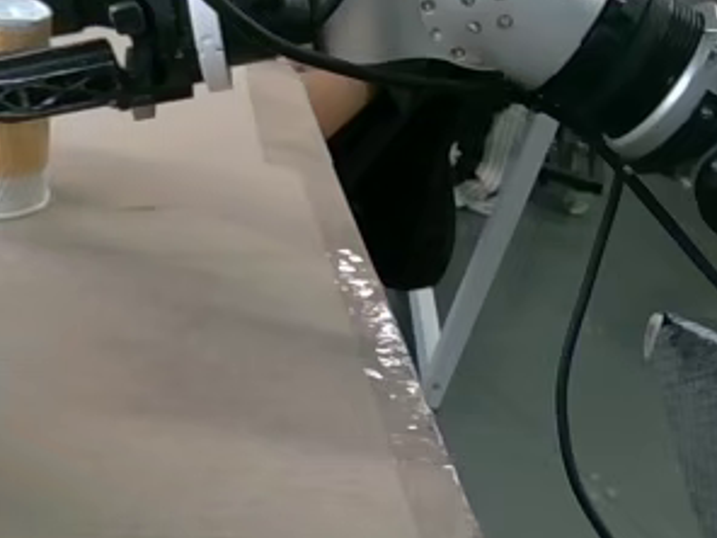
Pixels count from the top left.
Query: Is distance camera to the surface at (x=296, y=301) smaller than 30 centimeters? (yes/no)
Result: no
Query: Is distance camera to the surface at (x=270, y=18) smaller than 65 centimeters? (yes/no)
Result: yes
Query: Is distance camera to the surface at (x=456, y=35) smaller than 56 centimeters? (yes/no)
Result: yes
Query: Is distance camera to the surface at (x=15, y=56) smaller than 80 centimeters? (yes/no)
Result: yes
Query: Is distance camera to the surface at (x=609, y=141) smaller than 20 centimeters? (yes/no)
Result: no
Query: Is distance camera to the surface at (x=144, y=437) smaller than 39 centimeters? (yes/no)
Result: yes
